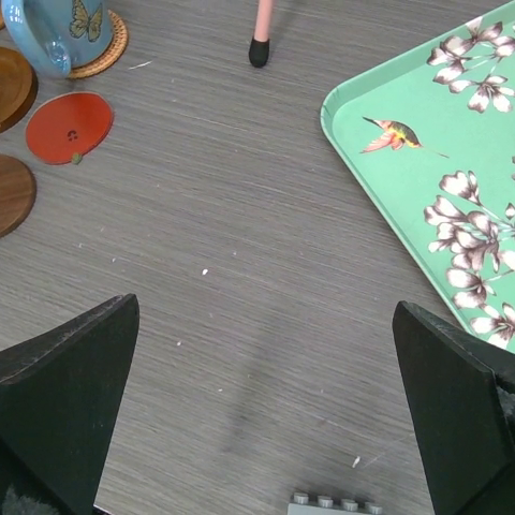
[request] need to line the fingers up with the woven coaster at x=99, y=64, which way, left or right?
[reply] Left!
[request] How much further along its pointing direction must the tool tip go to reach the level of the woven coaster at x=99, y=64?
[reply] 36.7 cm from the fingertips.
